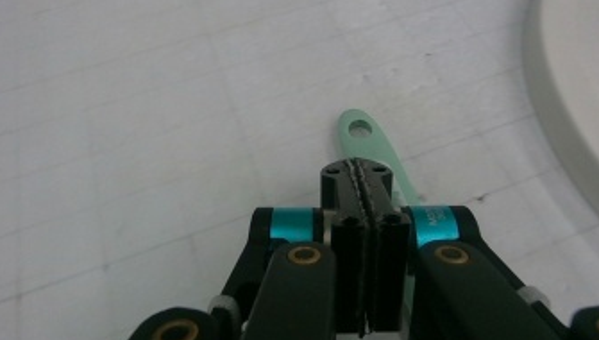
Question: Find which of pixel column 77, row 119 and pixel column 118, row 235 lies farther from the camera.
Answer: Pixel column 77, row 119.

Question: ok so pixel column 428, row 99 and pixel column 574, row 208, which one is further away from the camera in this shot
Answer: Pixel column 428, row 99.

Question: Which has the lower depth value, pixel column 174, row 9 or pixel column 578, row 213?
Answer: Pixel column 578, row 213.

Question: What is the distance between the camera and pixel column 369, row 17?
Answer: Approx. 15.2 cm.

